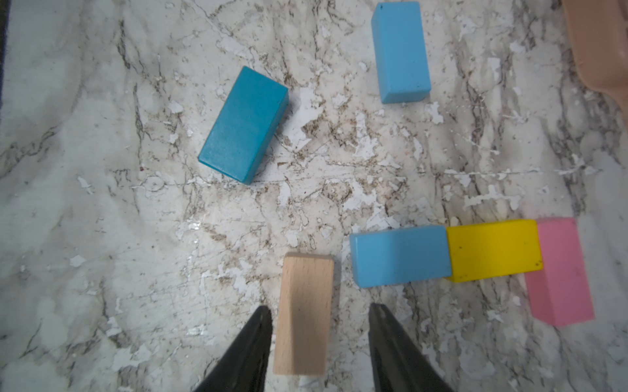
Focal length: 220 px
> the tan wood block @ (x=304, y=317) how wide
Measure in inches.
1.1 inches
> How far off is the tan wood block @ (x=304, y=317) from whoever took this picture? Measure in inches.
4.9 inches
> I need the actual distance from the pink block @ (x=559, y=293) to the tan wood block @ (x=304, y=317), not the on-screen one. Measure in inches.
6.3 inches
